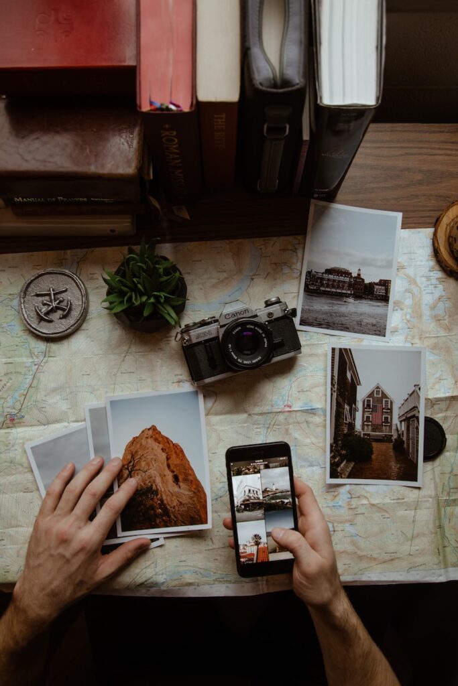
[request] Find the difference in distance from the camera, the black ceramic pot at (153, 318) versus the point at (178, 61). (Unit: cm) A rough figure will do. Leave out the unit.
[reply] 12
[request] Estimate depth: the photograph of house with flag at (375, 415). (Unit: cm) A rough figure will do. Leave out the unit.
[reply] 76
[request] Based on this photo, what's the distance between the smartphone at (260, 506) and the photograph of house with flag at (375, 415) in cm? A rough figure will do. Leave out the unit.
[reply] 19
